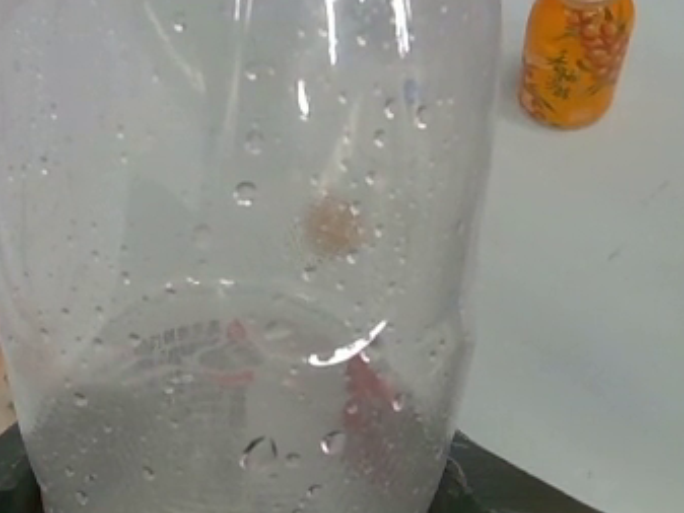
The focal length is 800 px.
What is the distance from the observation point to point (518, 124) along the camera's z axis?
577 mm

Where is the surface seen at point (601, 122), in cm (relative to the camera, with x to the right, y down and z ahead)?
(17.6, -9.1, 57.4)

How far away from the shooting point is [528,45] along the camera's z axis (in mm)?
543

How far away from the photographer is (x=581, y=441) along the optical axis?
445mm

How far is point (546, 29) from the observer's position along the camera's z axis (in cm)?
51.9

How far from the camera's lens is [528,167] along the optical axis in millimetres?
555

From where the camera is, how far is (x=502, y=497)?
0.091m

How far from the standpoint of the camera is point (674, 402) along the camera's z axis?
45.6 centimetres

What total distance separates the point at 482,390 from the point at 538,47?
0.735 feet

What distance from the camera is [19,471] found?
0.095 m

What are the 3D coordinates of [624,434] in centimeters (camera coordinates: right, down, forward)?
(15.2, 9.8, 44.6)

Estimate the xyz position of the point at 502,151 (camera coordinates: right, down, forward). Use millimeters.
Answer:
(108, -71, 566)

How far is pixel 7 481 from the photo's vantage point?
0.090 m
